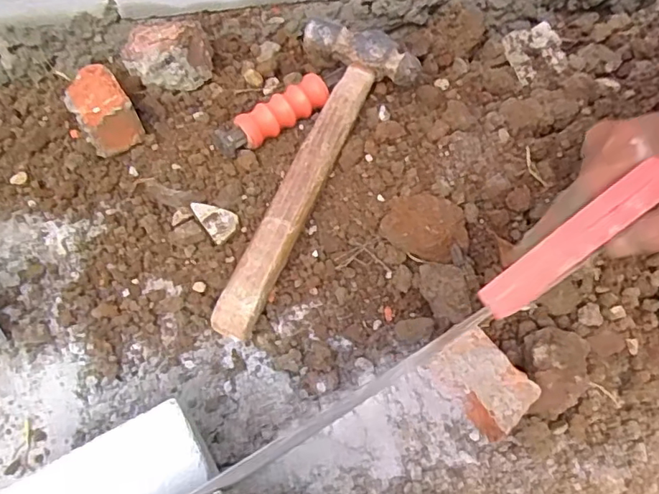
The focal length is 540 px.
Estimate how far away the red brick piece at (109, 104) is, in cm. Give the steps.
Endpoints: (79, 70), (128, 150)
True size ≈ 8.2 cm
Size in the image = √((128 - 79)² + (150 - 70)²) = 94 px
Distance from the camera = focal length × true size / size in the image = 540 × 8.2 / 94 = 47.1 cm
